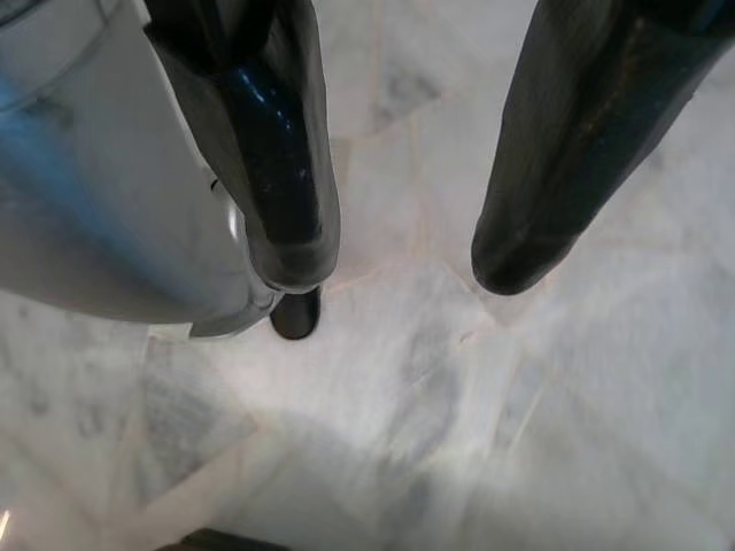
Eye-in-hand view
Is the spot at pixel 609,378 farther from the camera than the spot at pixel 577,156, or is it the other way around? The spot at pixel 609,378
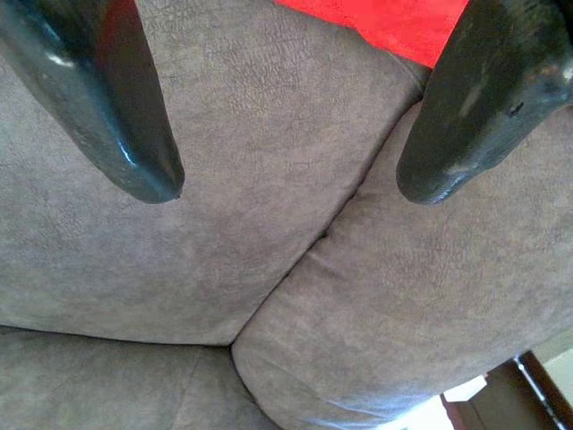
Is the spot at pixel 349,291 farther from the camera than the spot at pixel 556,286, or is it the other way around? The spot at pixel 349,291
